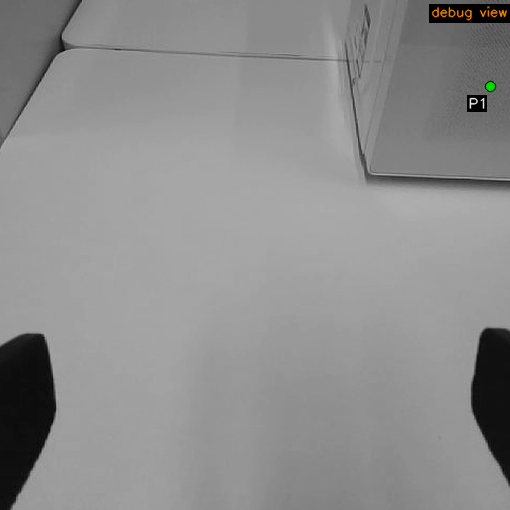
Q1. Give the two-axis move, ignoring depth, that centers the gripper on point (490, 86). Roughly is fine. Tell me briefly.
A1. The end effector points straight at point (490, 86) after shifting 0.20 m right and 0.03 m up.

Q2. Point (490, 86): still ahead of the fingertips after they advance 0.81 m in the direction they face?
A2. Nope

